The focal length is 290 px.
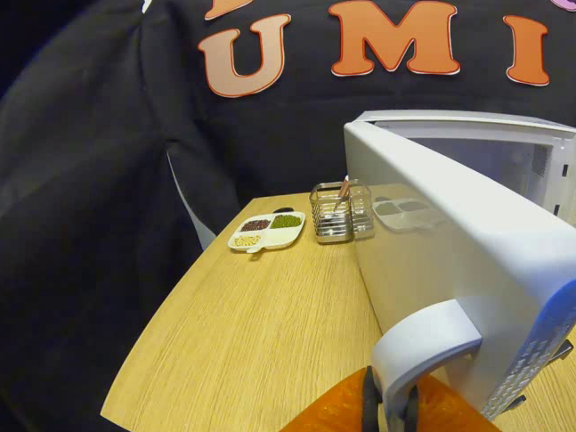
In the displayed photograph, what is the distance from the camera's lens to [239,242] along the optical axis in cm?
59.8

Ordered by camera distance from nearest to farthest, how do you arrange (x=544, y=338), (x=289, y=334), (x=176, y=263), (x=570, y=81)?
(x=544, y=338)
(x=289, y=334)
(x=570, y=81)
(x=176, y=263)

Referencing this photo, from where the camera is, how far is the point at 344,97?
2.506 feet

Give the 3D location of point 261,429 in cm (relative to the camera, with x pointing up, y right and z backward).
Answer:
(-23.2, -5.0, -20.9)

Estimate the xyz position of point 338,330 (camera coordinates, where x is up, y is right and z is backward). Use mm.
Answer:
(-162, 57, -327)

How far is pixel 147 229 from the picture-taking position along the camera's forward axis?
2.863 ft

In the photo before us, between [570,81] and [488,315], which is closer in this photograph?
[488,315]

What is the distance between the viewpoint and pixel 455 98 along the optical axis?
26.13 inches

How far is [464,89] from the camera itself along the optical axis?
2.098 ft

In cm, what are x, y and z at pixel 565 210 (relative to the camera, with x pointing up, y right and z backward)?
(2.8, 41.6, -28.2)

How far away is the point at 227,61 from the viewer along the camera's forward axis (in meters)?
0.79

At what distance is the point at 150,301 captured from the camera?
0.85m

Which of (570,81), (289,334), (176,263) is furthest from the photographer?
(176,263)

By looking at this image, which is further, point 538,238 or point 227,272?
point 227,272

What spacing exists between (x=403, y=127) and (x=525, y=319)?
0.34 meters

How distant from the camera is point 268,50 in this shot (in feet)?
2.42

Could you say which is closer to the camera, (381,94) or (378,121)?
(378,121)

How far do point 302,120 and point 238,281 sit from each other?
587 mm

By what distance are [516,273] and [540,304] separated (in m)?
0.01

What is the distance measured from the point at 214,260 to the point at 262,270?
0.13 meters

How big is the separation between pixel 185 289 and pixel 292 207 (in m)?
0.39

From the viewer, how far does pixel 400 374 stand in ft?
0.27

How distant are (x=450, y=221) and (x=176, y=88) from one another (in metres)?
1.06
